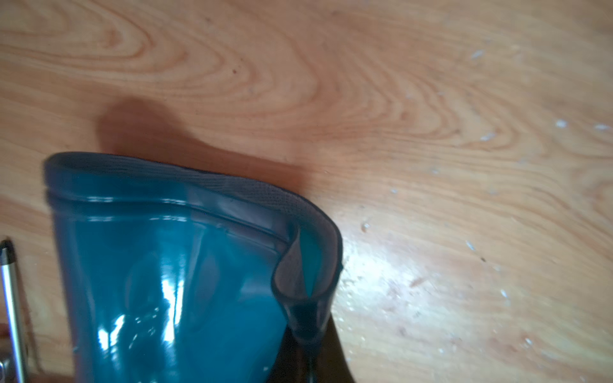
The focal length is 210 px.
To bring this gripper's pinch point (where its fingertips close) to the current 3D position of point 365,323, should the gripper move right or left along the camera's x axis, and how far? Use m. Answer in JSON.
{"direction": "right", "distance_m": 0.037}

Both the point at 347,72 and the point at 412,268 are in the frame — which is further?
the point at 412,268

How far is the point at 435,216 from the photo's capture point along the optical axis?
0.393 ft

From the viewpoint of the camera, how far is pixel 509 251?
0.123 meters

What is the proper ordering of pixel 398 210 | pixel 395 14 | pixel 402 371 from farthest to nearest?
pixel 402 371, pixel 398 210, pixel 395 14

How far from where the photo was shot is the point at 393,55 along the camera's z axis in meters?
0.100

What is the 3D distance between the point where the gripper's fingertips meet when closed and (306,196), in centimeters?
5.2

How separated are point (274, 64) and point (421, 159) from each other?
0.087 m

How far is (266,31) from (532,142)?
0.140 m

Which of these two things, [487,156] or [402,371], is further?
[402,371]

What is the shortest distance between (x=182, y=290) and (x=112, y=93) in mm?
114

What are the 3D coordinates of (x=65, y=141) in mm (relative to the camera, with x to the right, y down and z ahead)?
(-139, -23, 122)

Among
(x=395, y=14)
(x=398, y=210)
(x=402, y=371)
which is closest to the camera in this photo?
(x=395, y=14)

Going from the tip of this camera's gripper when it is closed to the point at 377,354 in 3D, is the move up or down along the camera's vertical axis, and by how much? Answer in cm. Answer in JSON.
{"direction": "down", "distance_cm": 6.0}

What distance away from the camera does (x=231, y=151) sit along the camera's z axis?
0.117 meters

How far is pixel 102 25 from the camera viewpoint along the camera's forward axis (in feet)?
0.344

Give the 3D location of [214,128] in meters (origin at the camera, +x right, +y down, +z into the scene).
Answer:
(-0.051, -0.028, 0.115)

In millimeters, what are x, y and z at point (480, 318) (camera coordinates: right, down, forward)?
(108, 79, 136)

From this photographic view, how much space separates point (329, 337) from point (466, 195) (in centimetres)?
9.9

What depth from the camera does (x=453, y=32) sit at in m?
0.096

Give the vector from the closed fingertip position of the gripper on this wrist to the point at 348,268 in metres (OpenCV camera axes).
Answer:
(0.024, -0.002, 0.037)

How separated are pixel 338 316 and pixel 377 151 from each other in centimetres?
10.4

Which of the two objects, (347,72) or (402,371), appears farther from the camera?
(402,371)

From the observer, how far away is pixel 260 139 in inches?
4.51

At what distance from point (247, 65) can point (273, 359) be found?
165 millimetres

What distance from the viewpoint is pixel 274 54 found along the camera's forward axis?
103mm

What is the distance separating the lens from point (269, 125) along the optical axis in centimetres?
11.2
